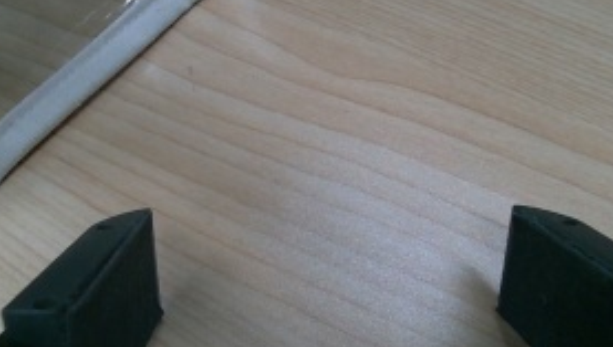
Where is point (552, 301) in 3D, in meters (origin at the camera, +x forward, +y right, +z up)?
(0.079, 0.040, -0.021)

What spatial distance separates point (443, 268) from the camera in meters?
0.112

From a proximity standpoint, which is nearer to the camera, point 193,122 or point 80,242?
point 80,242

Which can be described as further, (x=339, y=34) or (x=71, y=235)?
(x=339, y=34)

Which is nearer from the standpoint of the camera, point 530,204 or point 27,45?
point 530,204

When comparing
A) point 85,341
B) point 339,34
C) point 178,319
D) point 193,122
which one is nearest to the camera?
point 85,341

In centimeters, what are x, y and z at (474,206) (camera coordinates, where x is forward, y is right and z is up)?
(12.1, 4.2, -0.8)

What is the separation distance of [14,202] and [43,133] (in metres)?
0.021

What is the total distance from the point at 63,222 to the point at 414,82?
103 mm

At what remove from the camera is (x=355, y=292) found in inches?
4.26

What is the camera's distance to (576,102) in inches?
5.54

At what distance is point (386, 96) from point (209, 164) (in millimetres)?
54

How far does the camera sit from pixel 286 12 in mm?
159

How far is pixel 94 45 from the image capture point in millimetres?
145

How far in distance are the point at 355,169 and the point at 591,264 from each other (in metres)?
0.065

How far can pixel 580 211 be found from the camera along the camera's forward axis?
0.121 metres

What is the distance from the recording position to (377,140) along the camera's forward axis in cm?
13.2

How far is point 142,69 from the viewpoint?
14.4 centimetres

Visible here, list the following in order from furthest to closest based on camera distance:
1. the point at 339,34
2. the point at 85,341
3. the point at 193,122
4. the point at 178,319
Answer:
the point at 339,34
the point at 193,122
the point at 178,319
the point at 85,341

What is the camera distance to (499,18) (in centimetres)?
16.0

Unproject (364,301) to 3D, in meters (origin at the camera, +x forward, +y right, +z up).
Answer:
(0.107, 0.013, -0.029)

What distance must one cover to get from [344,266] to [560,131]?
0.073 m
